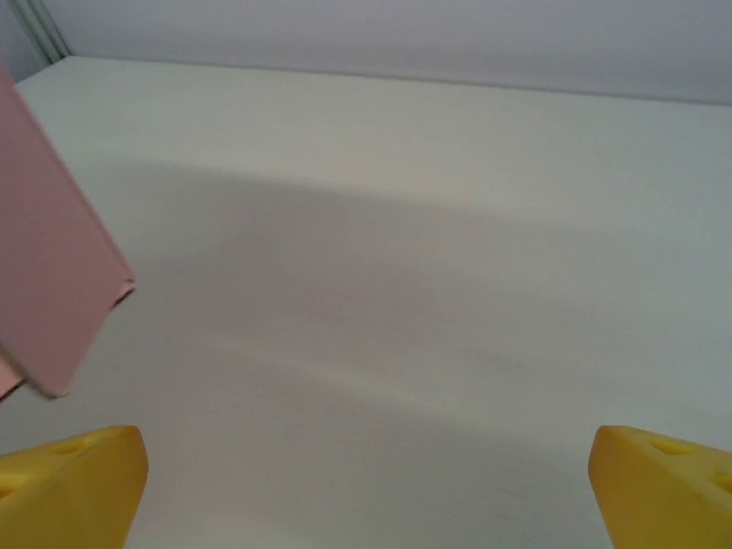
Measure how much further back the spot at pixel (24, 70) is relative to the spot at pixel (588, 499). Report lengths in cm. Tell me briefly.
Estimated 48.6 cm.
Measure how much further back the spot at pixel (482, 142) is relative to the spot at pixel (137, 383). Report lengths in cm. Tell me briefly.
Estimated 14.0 cm.
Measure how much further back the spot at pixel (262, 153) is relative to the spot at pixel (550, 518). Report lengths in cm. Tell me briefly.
Estimated 23.9 cm.
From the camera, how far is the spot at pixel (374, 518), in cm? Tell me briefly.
Roughly 21.8 cm.
